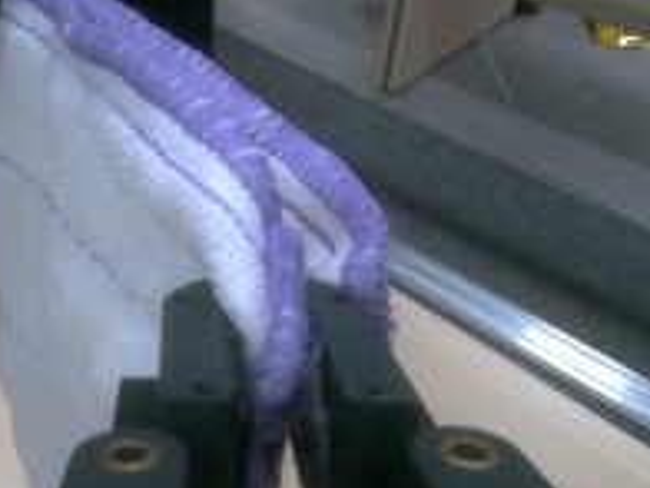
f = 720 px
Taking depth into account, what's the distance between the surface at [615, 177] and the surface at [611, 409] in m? 0.63 metres
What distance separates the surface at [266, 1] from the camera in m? 2.19 metres
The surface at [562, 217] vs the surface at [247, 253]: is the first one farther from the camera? Yep
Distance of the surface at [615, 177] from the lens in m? 1.71 metres
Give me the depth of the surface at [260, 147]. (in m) 0.10 metres
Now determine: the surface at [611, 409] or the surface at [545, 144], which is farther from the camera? The surface at [545, 144]
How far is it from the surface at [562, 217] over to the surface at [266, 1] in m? 1.10 metres
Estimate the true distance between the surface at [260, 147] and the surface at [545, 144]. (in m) 1.75 metres
